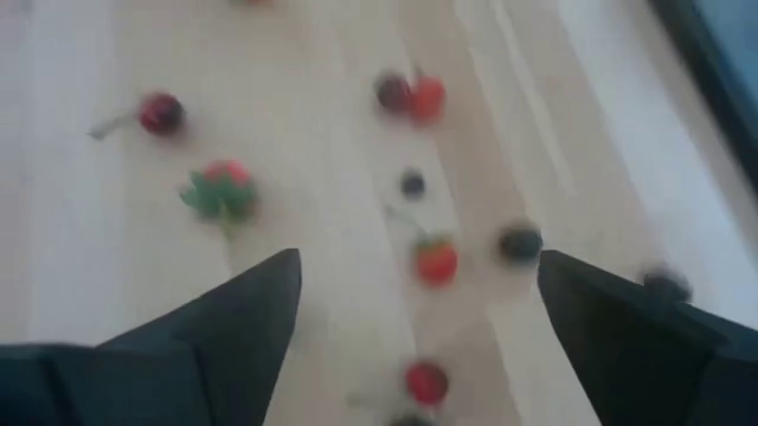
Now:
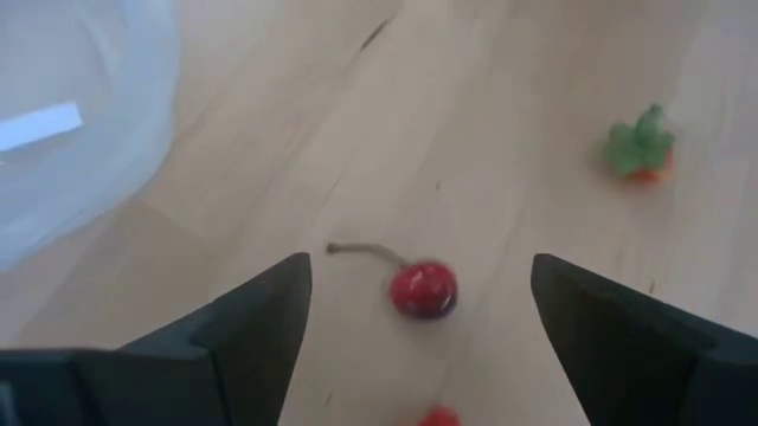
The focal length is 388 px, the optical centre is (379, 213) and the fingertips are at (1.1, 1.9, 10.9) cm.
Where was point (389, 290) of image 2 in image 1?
[136, 117]
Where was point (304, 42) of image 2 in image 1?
out of view
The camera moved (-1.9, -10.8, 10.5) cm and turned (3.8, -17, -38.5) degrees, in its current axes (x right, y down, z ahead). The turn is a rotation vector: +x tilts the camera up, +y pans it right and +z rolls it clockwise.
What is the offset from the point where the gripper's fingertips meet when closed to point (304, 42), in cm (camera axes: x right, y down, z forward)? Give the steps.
In image 1: out of view, so can't triangulate
Estimated depth: about 18.0 cm
Right of the camera = (x - centre x) * depth / focal length = (304 - 379) * 18.0 / 388 = -3.5 cm
Down from the camera = (y - centre y) * depth / focal length = (42 - 213) * 18.0 / 388 = -7.9 cm
From the fingertips = (right, down, depth) - fingertips = (-3.5, -7.9, 18.0) - (1.1, 1.9, 10.9) = (-4.6, -9.8, 7.1) cm
Between the fingers? no
